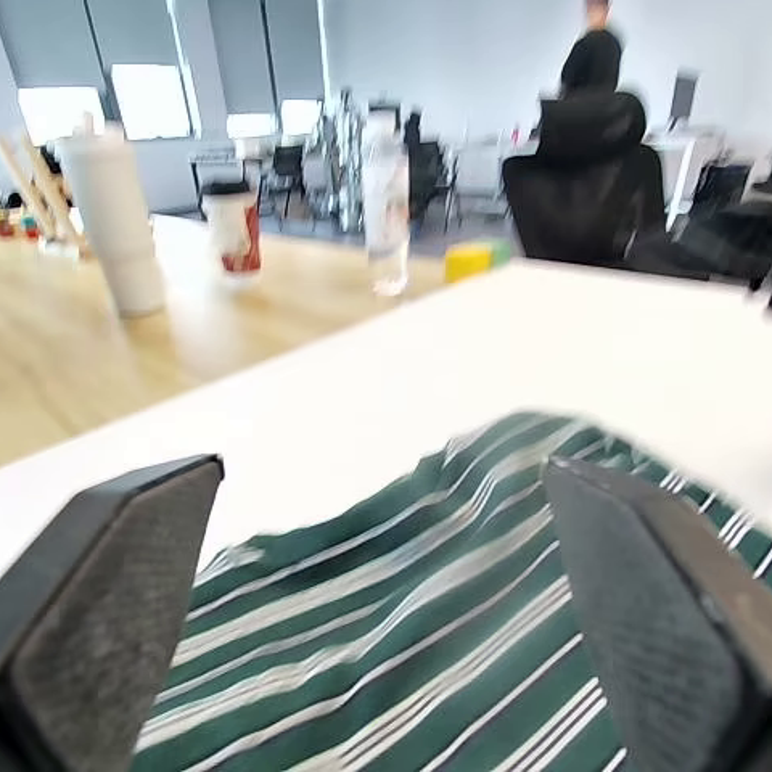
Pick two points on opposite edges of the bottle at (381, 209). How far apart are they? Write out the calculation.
Actual span ≈ 5.8 cm
Edges: (364, 209), (407, 209)
Span in the image = 407 − 364 = 43 px
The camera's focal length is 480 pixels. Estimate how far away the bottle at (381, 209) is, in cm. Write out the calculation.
Depth = focal length × actual span / span in the image = 480 × 5.8 / 43 = 64.7 cm
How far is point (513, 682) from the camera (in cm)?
19.5
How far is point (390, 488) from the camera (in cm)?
29.8
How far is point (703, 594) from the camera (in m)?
0.055
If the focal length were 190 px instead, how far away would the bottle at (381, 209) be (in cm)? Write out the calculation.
Depth = focal length × actual span / span in the image = 190 × 5.8 / 43 = 25.6 cm
